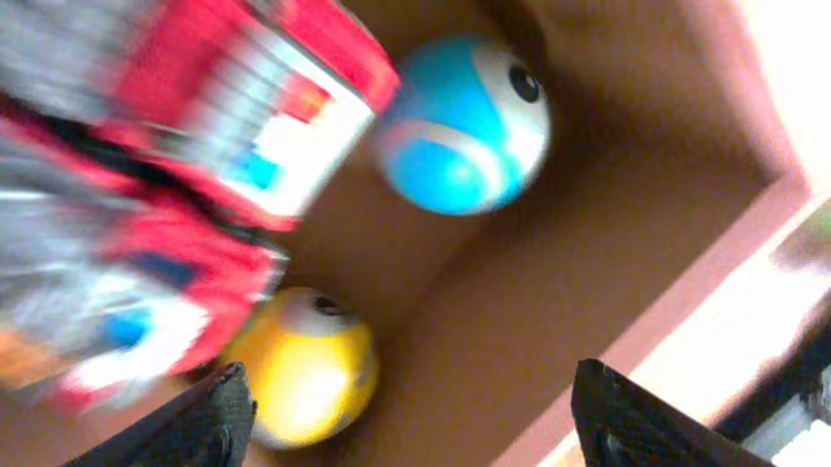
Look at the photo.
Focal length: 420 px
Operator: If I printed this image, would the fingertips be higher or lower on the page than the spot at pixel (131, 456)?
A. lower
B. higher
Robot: B
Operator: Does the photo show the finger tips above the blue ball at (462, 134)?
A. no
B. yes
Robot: A
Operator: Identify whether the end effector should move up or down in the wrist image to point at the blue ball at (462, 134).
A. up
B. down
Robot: A
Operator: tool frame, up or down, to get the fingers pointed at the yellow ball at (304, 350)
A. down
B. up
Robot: A
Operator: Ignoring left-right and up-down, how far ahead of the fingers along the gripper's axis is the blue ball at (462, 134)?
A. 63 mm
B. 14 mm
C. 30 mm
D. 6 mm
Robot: A
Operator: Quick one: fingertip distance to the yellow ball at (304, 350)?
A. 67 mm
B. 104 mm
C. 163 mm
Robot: A
